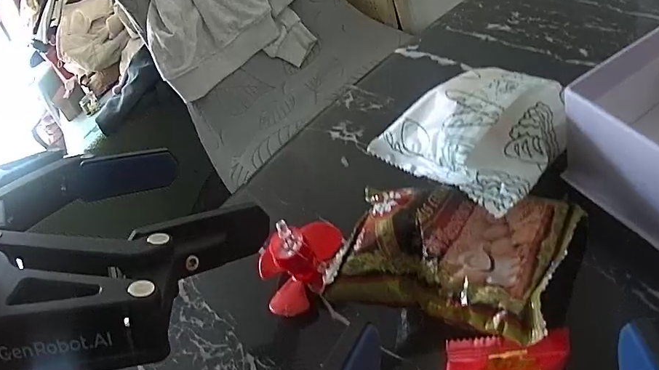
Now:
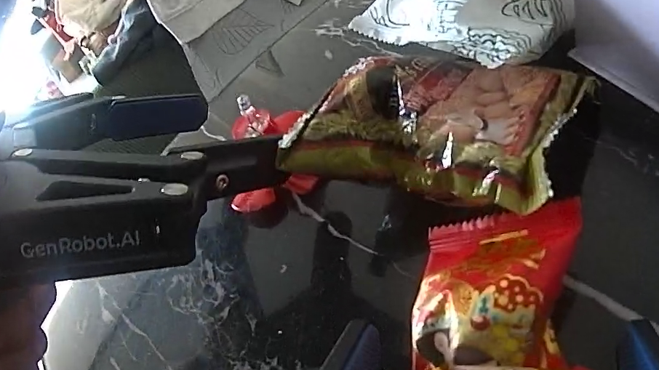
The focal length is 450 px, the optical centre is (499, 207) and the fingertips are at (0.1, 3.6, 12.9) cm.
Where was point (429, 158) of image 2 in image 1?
[449, 296]
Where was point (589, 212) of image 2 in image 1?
[575, 326]
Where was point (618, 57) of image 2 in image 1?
[604, 185]
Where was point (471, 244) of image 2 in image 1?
[482, 358]
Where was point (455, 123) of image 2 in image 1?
[469, 267]
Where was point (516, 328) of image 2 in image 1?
out of view
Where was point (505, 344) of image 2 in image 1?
out of view
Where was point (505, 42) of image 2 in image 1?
[508, 189]
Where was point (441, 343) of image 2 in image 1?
out of view
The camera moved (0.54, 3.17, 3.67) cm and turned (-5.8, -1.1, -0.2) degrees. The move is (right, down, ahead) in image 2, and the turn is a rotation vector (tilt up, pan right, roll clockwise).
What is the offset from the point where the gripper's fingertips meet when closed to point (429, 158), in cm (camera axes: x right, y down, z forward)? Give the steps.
Same point in image 1: (449, 296)
Lens distortion: small
Without the rotation = (449, 296) rotated by (5.8, 1.1, 0.2) degrees = (458, 249)
Shift in y = 249 - 158 = 91 px
Pixels from centre = 249 - 207 = 42 px
Depth = (focal length * move down - pixels from centre * move ahead) / shift = (450 * 3.17 - 42 * 3.67) / 91 = (1426.5 - 154.14) / 91 = 1272.36 / 91 = 14.0 cm
Right of the camera = (x - centre x) * depth / focal length = (429 - 499) * 14.0 / 450 = -2.2 cm
Down from the camera = (y - centre y) * depth / focal length = (158 - 207) * 14.0 / 450 = -1.5 cm
From the fingertips = (right, down, depth) - fingertips = (-2.2, -1.5, 14.0) - (0.1, 3.6, 12.9) = (-2.3, -5.1, 1.1) cm
Is that point where the fingertips would close? no
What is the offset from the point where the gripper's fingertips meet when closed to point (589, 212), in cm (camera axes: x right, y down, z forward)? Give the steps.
Same point in image 1: (575, 326)
Lens distortion: too large to triangulate
Depth: about 16.1 cm
Right of the camera = (x - centre x) * depth / focal length = (589 - 499) * 16.1 / 450 = 3.2 cm
Down from the camera = (y - centre y) * depth / focal length = (212 - 207) * 16.1 / 450 = 0.2 cm
From the fingertips = (right, down, depth) - fingertips = (3.2, 0.2, 16.1) - (0.1, 3.6, 12.9) = (3.1, -3.4, 3.2) cm
Is that point where the fingertips would close? no
